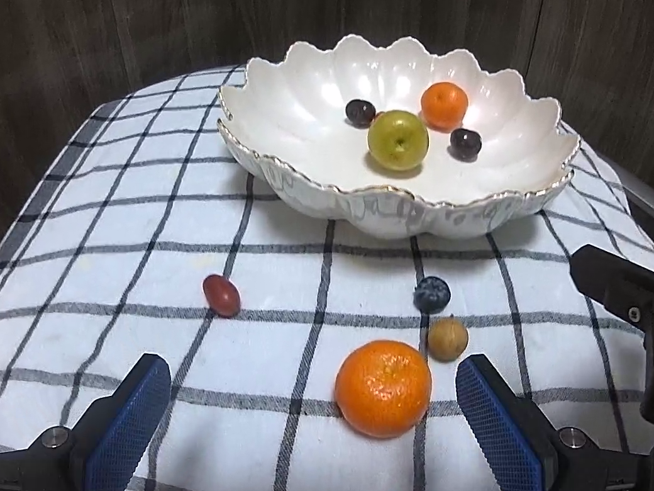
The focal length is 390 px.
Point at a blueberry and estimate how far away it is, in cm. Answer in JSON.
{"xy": [432, 293], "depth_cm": 21.2}
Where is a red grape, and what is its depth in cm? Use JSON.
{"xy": [221, 296], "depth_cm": 21.3}
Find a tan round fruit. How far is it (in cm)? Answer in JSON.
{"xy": [446, 340], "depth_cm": 18.5}
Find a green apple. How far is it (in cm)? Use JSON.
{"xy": [397, 138], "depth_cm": 27.2}
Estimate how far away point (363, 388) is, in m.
0.15
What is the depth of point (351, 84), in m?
0.37
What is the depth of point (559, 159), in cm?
23.7
